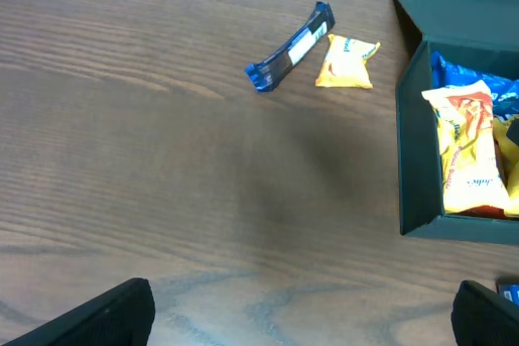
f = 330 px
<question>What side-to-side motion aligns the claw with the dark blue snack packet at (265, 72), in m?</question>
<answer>left: 0.038 metres</answer>
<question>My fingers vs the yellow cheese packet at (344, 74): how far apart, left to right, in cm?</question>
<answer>right: 4.8 centimetres</answer>
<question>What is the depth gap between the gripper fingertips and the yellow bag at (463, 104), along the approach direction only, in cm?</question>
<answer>22.5 centimetres</answer>
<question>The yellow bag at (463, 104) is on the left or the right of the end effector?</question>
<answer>right</answer>
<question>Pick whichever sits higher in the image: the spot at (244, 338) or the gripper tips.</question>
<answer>the gripper tips</answer>
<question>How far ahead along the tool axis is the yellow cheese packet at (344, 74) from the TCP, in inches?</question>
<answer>12.2 inches</answer>
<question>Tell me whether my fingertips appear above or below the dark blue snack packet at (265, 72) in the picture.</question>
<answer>below</answer>
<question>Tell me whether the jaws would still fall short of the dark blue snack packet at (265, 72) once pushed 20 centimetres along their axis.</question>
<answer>yes</answer>
